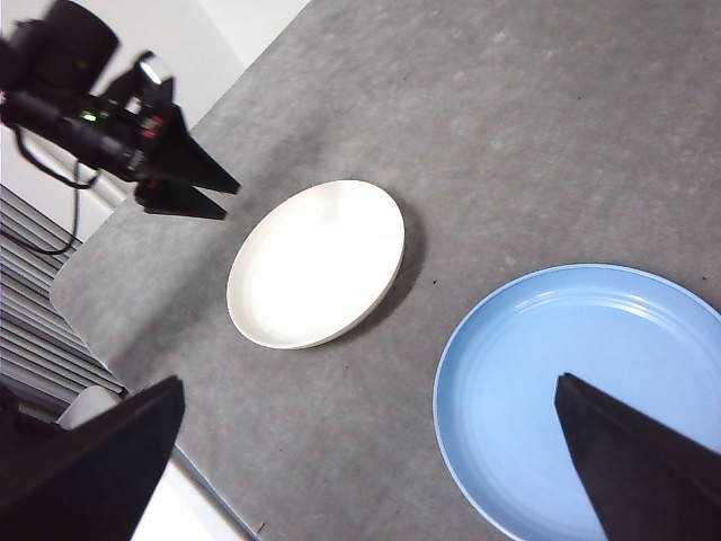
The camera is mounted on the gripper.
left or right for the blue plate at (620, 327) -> From what I can see, right.
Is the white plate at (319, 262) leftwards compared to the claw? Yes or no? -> Yes
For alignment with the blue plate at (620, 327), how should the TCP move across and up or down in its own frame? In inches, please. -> The sideways and vertical offset from the gripper's axis to the blue plate at (620, 327) is 7.0 inches to the right and 3.8 inches down.
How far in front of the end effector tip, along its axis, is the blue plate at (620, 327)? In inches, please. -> Close to 8.6 inches.
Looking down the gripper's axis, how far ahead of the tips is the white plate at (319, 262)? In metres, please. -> 0.393 metres.
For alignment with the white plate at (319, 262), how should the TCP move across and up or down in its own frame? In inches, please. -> It's 2.1 inches to the left and 4.4 inches down in the gripper's frame.
